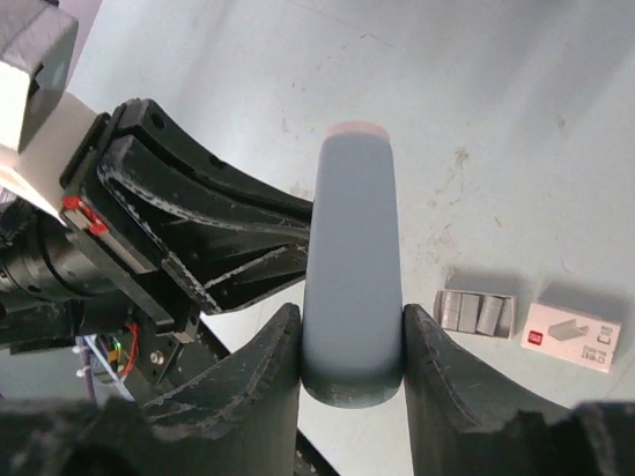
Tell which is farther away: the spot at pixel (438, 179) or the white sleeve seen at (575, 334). The spot at pixel (438, 179) is more distant.
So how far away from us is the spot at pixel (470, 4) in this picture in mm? Approximately 364 mm.
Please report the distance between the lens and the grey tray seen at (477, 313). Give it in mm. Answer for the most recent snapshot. The camera is 338 mm from the grey tray seen at (477, 313).
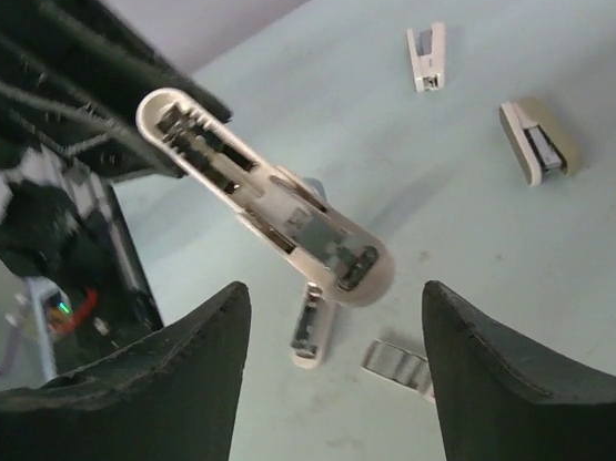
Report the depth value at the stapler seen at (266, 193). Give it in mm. Maybe 181 mm.
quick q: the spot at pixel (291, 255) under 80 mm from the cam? no
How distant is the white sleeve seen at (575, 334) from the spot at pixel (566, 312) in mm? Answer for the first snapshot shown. About 15 mm, straight-line.
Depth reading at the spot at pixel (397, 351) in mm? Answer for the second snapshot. 417 mm, roughly.
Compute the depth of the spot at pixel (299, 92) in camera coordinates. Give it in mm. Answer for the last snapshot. Depth: 662 mm.
